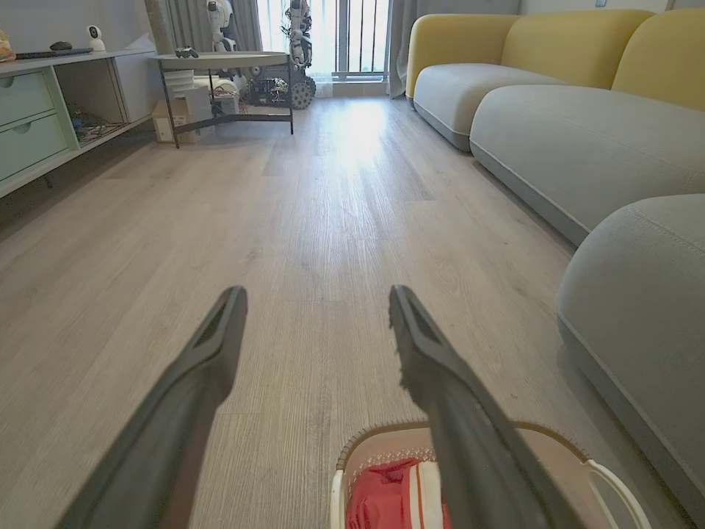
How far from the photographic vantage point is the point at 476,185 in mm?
1539

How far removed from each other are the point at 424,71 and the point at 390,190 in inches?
61.23

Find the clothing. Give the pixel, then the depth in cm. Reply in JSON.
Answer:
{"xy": [388, 499], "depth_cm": 41.2}

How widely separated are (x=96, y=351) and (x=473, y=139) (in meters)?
1.656

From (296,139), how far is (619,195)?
5.717ft

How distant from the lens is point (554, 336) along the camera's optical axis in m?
0.803

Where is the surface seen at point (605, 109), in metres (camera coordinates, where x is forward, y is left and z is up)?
(1.101, -0.766, 0.470)

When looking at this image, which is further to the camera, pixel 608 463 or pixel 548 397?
pixel 548 397

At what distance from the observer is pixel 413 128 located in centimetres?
237.5

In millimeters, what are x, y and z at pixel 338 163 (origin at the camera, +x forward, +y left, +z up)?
(1781, 71, 507)

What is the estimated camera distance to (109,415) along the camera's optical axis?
608 millimetres

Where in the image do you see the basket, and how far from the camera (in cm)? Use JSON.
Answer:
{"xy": [366, 443], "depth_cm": 44.2}

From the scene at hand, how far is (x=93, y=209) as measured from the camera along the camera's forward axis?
133.5cm

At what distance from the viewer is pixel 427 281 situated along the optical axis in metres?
0.965

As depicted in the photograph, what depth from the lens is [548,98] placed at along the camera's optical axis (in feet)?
4.205

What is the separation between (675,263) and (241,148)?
1.979m

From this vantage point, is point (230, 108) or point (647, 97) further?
point (230, 108)

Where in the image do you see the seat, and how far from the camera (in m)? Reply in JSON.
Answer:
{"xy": [690, 293], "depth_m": 0.449}

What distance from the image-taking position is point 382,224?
1.234m

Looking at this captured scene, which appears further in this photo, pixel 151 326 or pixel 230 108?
pixel 230 108
